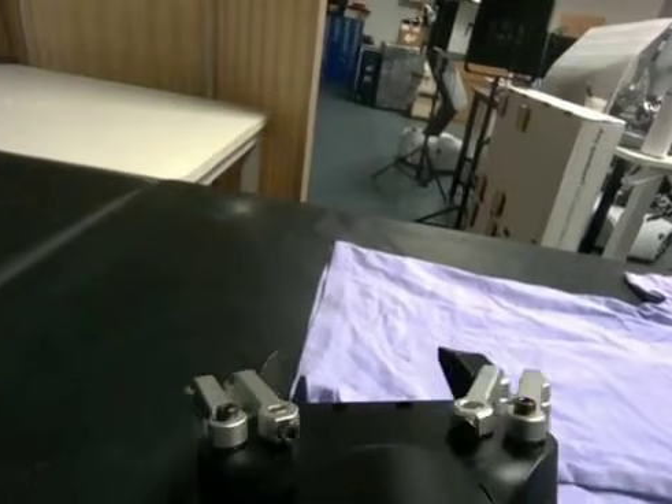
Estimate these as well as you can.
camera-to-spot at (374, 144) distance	4.24 metres
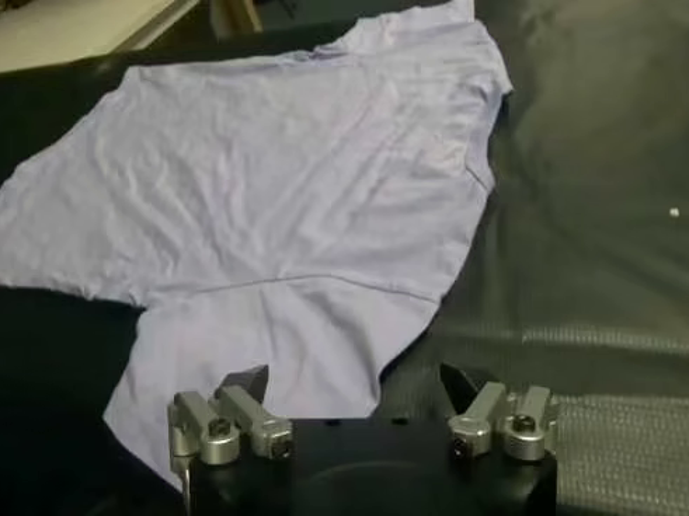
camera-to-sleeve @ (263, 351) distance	0.29 metres
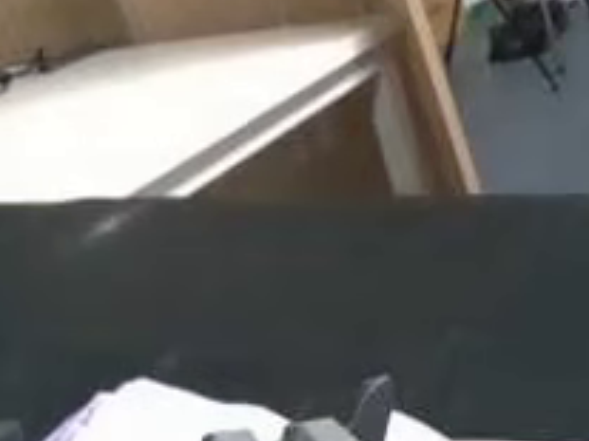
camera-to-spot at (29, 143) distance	1.25 metres
